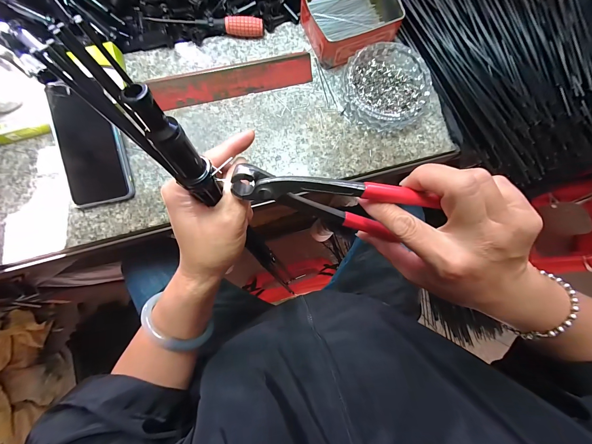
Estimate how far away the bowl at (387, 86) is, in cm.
36.0
